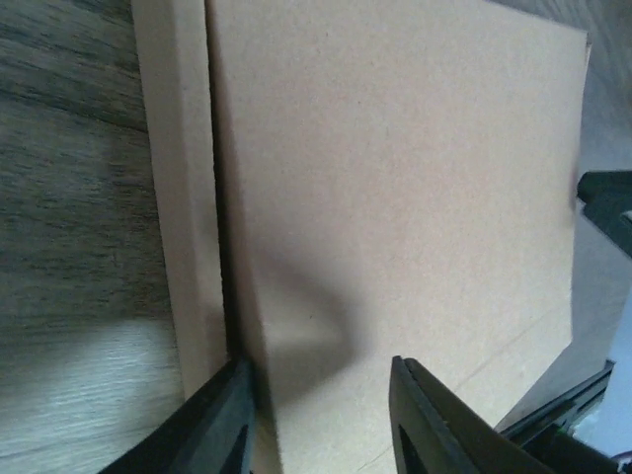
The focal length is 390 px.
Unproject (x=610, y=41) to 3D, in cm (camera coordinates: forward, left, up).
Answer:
(28.6, -21.7, 14.8)

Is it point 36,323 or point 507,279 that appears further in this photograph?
point 507,279

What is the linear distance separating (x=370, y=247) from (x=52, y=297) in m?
0.09

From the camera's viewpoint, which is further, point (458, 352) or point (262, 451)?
point (458, 352)

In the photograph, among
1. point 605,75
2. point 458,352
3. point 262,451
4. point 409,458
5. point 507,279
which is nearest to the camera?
point 409,458

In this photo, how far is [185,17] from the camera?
0.275ft

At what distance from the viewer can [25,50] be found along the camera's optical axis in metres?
0.08

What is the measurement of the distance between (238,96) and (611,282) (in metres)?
0.54

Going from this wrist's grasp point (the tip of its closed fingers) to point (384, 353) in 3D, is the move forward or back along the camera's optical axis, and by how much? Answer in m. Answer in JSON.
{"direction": "forward", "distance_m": 0.042}

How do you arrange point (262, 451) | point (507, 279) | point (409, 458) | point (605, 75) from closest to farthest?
point (409, 458), point (262, 451), point (507, 279), point (605, 75)

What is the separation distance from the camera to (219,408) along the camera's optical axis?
70mm

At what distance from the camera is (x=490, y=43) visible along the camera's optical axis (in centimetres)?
16.9

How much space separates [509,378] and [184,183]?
20.6 centimetres

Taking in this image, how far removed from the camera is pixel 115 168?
9.5 centimetres

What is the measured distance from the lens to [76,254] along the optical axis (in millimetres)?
94

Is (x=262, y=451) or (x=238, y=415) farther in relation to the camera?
(x=262, y=451)

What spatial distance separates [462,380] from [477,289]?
0.04 meters

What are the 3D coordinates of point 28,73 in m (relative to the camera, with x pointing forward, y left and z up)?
(0.081, 0.062, 0.035)

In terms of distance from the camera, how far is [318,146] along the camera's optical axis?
0.363ft

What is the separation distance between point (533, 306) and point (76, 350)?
0.735 feet

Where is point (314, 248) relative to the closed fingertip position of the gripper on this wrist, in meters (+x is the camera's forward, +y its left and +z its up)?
(0.016, 0.002, 0.032)

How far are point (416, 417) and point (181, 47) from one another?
9.1 cm

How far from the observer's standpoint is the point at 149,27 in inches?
3.40

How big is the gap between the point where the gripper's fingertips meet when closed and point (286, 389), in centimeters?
1.5

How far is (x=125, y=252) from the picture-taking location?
0.334 ft

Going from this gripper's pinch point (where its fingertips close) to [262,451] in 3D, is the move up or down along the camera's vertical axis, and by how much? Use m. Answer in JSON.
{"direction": "down", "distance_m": 0.025}

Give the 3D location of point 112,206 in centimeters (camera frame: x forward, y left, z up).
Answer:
(9.7, 5.2, 0.8)
